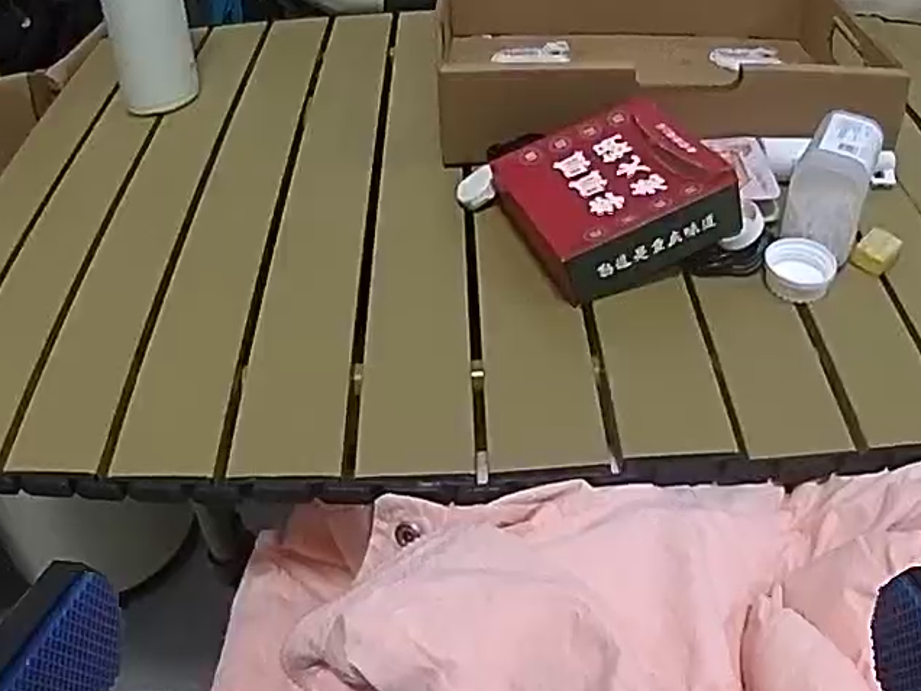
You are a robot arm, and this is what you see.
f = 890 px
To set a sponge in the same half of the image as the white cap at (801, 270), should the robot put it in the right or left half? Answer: right
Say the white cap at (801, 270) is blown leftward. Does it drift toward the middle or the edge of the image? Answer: the middle
